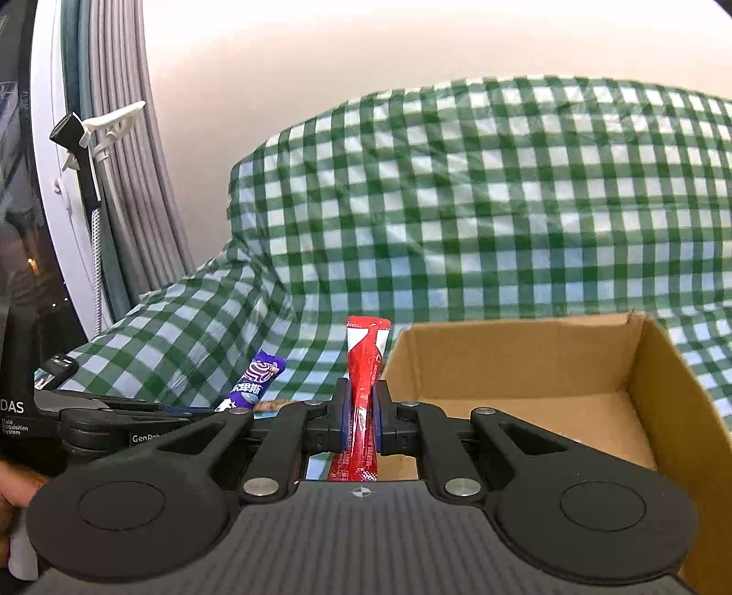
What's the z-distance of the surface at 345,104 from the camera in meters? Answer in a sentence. From the viewpoint of this photo, the surface at 345,104 is 0.584 meters away.
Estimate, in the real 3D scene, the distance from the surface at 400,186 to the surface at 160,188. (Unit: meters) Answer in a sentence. The Euclidean distance from the surface at 400,186 to the surface at 160,188 measures 0.798 meters.
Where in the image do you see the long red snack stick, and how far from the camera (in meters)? 363,365, 0.152 meters
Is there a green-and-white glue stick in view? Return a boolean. False
